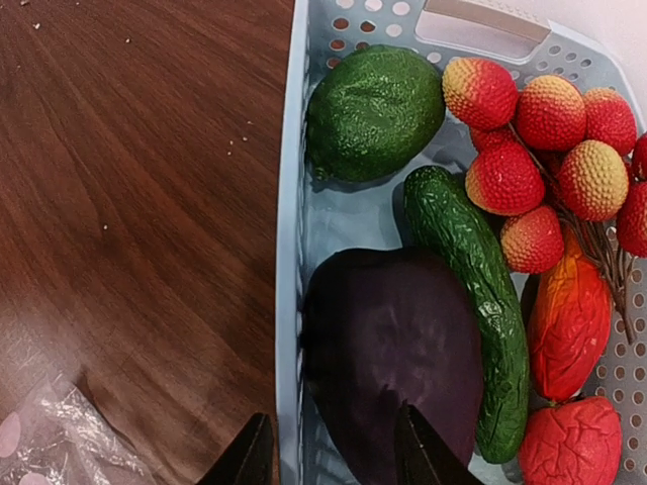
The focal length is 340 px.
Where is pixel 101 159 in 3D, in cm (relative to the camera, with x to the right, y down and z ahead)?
(-14.5, -5.2, 18.2)

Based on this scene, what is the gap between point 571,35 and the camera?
0.145 meters

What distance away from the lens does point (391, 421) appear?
10.4 cm

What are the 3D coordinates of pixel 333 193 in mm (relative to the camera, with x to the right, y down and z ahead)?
(3, -26, 191)

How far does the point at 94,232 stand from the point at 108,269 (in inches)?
1.00

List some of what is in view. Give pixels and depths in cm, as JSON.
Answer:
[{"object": "blue basket", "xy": [288, 253], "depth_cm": 9.8}, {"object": "tomatoes", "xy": [536, 141], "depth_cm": 13.7}, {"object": "cucumber", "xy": [470, 273], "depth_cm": 14.6}, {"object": "purple eggplant", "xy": [394, 354], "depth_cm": 10.9}]

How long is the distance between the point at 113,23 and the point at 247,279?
9.71 inches

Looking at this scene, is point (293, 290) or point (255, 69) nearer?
point (293, 290)

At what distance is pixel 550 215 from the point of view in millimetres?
143

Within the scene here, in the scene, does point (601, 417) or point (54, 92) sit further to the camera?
point (54, 92)

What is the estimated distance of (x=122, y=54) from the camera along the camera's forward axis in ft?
0.662

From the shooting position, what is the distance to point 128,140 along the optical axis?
0.187m

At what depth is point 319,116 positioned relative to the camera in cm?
15.0

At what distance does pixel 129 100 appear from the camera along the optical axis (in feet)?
0.634

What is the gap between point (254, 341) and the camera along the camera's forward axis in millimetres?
170

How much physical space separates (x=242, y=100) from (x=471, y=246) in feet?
0.524

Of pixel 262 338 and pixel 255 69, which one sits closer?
pixel 262 338

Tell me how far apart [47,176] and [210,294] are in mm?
148
